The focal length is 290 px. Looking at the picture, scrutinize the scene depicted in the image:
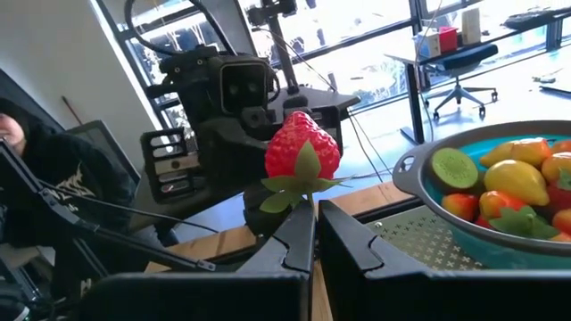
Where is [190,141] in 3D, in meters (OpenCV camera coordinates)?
(-0.084, -0.016, 0.241)

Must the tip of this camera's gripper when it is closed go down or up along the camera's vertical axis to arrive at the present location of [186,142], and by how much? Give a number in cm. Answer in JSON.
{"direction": "up", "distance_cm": 3.3}

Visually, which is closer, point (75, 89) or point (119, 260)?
point (119, 260)

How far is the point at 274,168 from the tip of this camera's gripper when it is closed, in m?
0.023

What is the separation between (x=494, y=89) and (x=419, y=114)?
3.683 ft

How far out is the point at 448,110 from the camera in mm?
2957

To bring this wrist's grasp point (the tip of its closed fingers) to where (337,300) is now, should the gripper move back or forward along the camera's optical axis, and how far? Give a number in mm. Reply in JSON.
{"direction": "back", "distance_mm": 33}

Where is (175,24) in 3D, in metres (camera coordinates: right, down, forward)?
(-1.269, -1.485, 3.141)

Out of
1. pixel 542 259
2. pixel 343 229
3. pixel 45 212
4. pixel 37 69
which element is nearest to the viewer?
pixel 343 229

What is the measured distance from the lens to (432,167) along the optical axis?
300 mm

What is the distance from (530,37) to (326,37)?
7.318 ft

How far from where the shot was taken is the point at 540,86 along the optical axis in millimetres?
2684

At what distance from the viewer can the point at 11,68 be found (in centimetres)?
276.4

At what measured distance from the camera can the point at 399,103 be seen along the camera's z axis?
136.34 inches

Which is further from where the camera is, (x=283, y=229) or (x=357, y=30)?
(x=357, y=30)

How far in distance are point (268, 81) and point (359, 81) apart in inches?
134.15

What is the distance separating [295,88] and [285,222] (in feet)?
3.658

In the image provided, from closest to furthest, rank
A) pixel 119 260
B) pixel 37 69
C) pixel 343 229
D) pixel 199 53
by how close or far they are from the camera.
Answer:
pixel 343 229
pixel 199 53
pixel 119 260
pixel 37 69

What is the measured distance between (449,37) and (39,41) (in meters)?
3.599

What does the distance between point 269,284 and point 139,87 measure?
3725mm

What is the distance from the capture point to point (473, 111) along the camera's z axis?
2729 mm

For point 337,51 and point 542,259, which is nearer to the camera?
point 542,259

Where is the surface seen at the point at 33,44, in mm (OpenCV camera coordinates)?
(-2495, -1123, 2772)

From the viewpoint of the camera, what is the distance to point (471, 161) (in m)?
0.301

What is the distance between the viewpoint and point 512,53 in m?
3.195

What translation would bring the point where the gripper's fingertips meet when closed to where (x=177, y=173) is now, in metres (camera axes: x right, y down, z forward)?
(-0.102, -0.008, 0.125)

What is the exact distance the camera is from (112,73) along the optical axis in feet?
9.973
